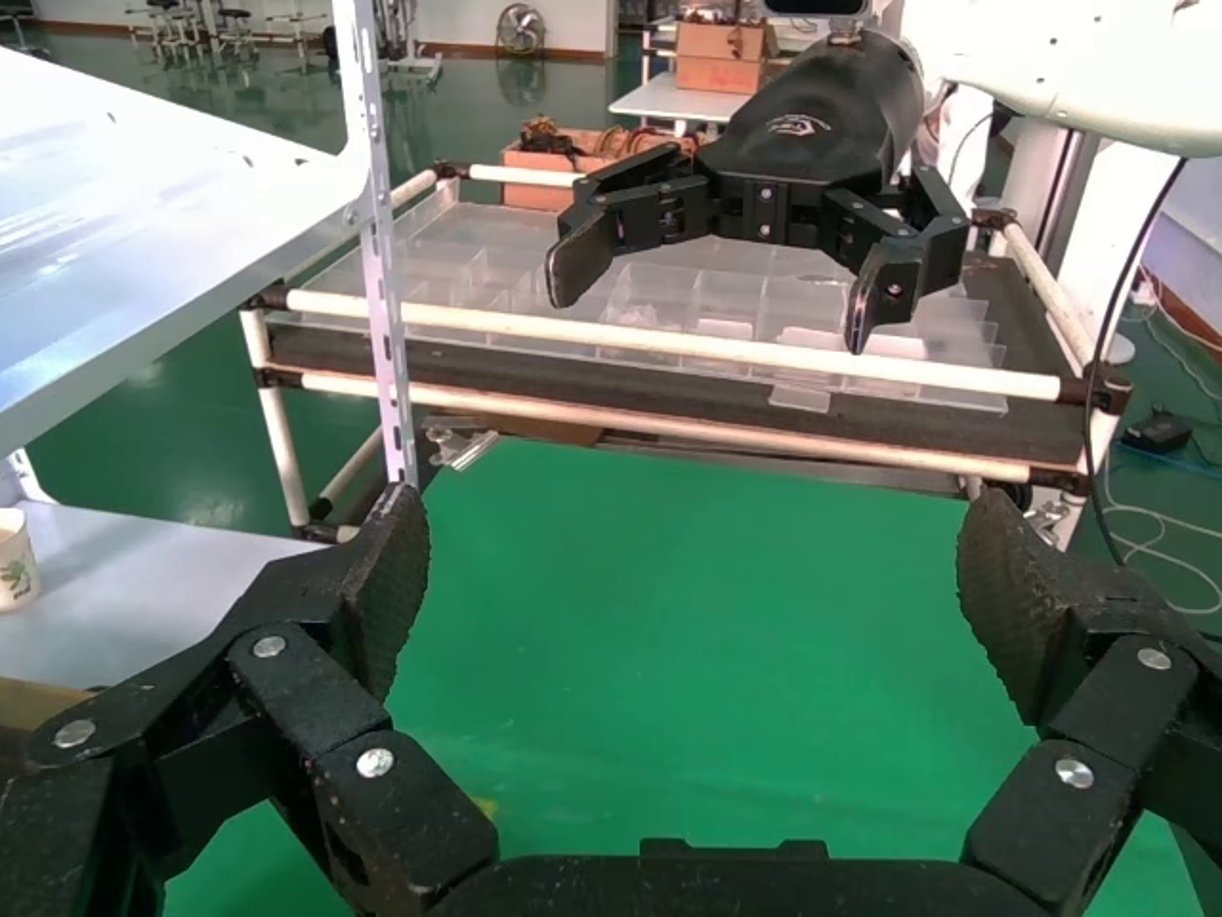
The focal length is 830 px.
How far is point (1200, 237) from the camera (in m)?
3.16
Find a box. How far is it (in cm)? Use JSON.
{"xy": [726, 52], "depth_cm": 410.9}
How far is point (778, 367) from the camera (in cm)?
112.4
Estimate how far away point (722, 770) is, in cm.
56.5
